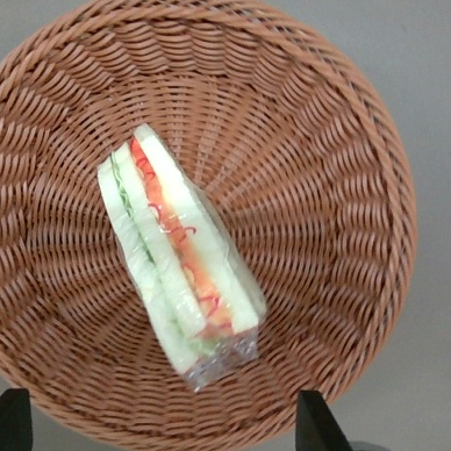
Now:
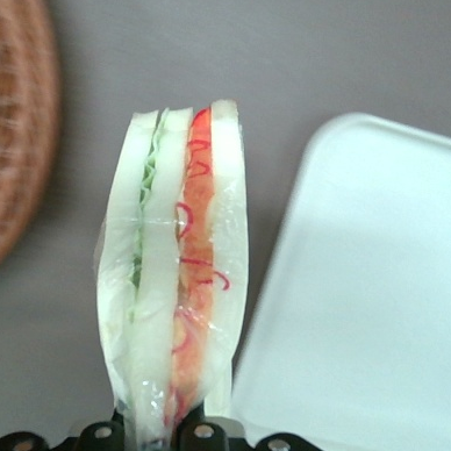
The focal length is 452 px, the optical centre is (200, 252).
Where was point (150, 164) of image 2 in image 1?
moved
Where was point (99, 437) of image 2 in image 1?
on the gripper
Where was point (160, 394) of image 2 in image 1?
moved
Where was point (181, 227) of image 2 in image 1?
moved
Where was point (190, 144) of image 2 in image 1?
moved
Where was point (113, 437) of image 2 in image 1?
on the gripper
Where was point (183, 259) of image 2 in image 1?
moved
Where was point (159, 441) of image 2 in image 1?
moved
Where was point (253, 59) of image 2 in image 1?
out of view
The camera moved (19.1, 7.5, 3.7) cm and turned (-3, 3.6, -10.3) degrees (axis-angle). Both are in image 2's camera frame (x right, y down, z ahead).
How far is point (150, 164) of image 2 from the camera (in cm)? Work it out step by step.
Match in image 1: it moved, so can't triangulate
Estimated depth ≈ 15.6 cm
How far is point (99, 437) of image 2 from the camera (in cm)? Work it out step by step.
Match in image 1: it moves with the camera, so can't triangulate
Estimated depth ≈ 11.4 cm
